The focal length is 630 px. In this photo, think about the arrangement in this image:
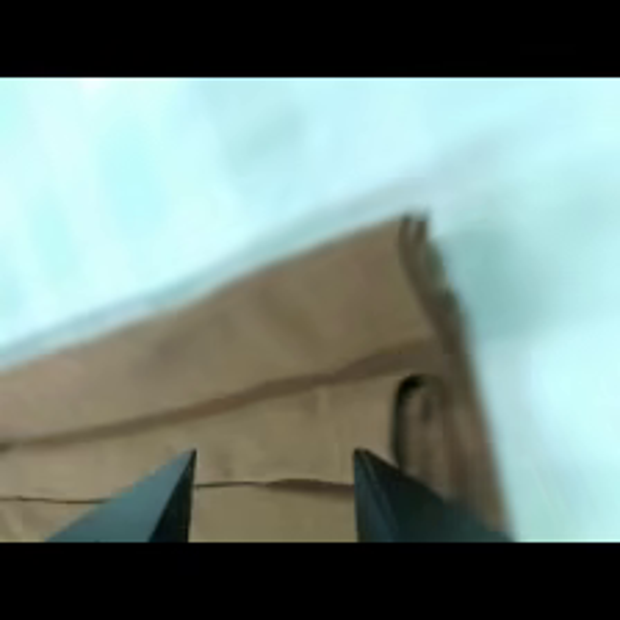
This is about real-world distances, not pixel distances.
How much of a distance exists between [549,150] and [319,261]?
0.081 m

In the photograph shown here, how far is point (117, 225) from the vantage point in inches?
11.78

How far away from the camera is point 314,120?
20.9 cm

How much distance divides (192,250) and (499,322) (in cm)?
13.4

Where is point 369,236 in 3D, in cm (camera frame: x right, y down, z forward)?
(3.3, -3.5, 20.6)

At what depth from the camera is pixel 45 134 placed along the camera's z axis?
12.60 inches

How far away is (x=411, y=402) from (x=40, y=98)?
0.238 metres

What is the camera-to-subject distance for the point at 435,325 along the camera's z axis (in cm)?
19.7

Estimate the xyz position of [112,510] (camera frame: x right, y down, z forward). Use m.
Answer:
(-0.036, 0.038, 0.146)

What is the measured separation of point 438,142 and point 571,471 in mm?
101

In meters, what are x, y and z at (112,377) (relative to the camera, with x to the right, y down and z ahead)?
(-0.079, 0.017, 0.319)

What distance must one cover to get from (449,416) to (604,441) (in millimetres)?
44

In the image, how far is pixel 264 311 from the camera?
242mm

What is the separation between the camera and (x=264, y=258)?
0.792ft

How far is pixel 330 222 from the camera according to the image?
0.705 ft

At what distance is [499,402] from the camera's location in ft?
0.623

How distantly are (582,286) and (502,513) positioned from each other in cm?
7.6

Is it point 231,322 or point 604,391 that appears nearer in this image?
point 604,391

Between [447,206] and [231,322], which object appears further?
[231,322]

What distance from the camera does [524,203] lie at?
17.0cm

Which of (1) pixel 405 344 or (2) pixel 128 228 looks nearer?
(1) pixel 405 344
